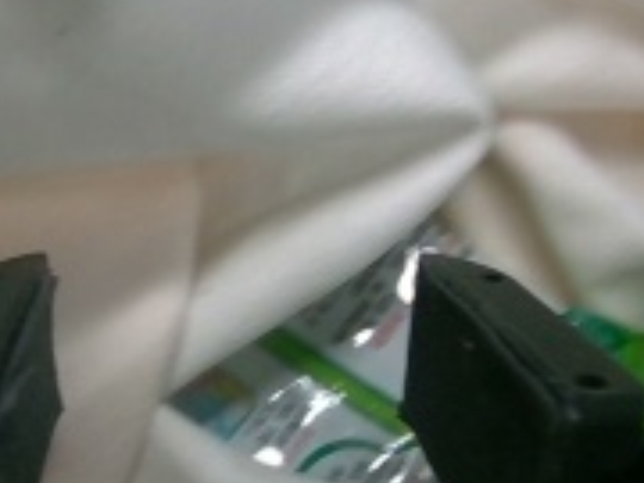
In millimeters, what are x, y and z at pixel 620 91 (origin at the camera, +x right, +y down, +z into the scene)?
(70, -36, 207)

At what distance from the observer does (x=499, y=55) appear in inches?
7.56

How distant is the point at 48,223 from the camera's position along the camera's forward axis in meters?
0.106

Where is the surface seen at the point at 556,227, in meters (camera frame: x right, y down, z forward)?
(0.052, -0.003, 0.194)

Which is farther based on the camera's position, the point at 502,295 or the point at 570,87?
the point at 570,87

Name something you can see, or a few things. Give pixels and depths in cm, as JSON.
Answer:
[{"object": "bag", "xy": [313, 409], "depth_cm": 15.3}]

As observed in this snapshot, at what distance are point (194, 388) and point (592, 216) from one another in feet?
0.320

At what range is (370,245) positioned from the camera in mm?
127

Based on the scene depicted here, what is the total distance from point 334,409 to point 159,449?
40 mm

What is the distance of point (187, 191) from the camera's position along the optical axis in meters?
0.133

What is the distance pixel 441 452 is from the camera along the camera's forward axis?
98 millimetres

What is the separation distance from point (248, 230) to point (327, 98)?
3.2 centimetres

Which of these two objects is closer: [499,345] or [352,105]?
[499,345]

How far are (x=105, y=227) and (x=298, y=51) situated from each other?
0.041 metres

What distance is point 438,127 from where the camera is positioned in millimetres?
119

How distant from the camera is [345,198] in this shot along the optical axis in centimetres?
12.4

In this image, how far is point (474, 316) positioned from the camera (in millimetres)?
92

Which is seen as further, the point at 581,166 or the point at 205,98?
the point at 581,166
